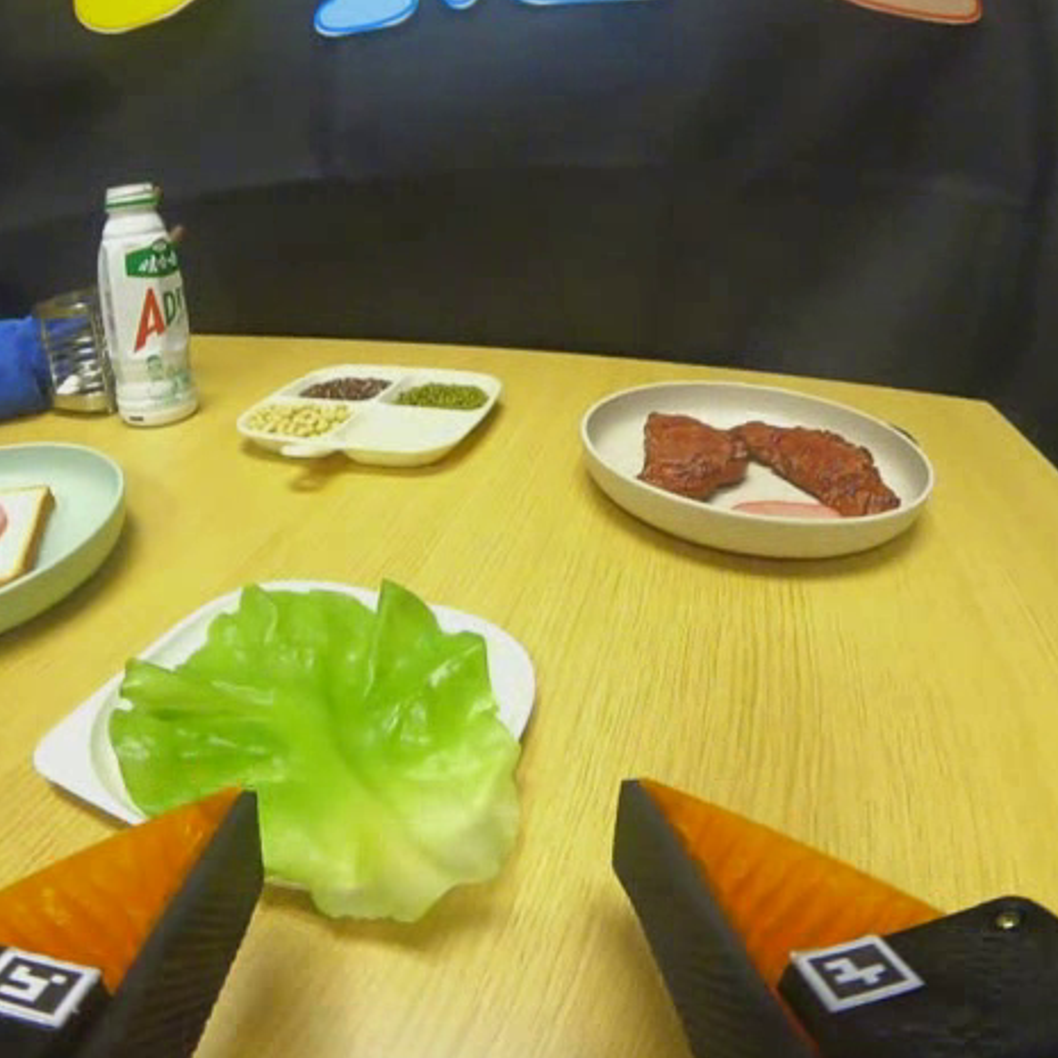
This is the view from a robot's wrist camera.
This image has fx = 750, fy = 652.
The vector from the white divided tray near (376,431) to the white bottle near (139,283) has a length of twenty-two centimetres.
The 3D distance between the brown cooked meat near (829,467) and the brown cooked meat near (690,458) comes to eight centimetres.
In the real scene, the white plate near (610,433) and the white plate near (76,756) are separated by thirty-five centimetres, point to point.
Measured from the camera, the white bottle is forty-eight centimetres away.
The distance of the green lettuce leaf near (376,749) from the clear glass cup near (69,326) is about fifty-two centimetres.
